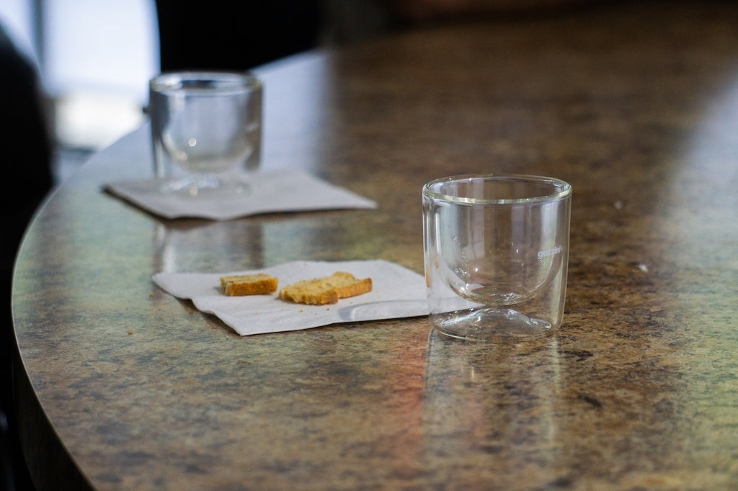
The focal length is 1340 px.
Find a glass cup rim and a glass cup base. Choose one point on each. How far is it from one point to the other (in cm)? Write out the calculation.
Glass cup rim: at (499, 178), depth ≈ 66.5 cm
Glass cup base: at (491, 325), depth ≈ 63.8 cm
Gap in the image plane ≈ 7.1 cm
Depth gap = 66.5 − 63.8 = 2.7 cm
Straight-line distance = √(gap in the image plane² + depth gap²) = √(7.1² + 2.7²) = 7.6 cm
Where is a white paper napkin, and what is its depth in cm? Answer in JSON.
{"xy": [298, 317], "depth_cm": 65.3}
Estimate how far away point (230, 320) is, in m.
0.64
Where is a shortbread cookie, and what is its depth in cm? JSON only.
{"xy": [326, 289], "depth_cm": 67.4}
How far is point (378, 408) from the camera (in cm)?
56.0
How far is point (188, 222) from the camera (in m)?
0.84
